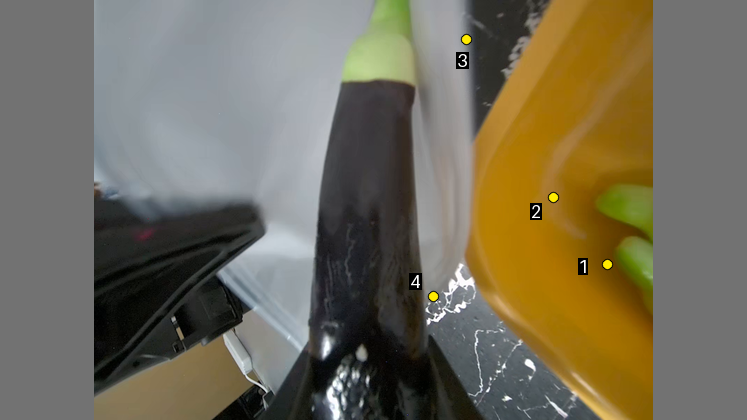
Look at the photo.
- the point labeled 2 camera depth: 4.7 in
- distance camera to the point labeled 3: 5.3 in
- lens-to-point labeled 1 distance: 4.4 in
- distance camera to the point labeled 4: 7.9 in
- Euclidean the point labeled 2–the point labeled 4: 4.6 in
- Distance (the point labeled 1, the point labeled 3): 5.2 in
